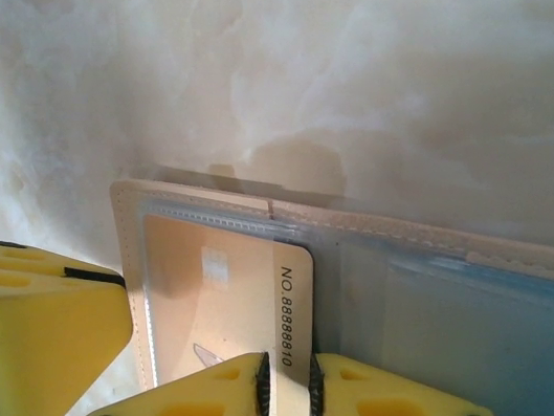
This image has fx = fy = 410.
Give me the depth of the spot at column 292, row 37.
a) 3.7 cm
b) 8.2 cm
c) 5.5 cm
b
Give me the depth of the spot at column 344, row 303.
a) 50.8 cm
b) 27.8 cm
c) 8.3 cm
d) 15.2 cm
c
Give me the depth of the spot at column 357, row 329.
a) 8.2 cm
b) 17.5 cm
a
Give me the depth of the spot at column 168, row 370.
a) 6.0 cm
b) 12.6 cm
b
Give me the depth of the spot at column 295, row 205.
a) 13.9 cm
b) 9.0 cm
b
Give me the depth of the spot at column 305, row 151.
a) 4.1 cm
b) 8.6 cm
b
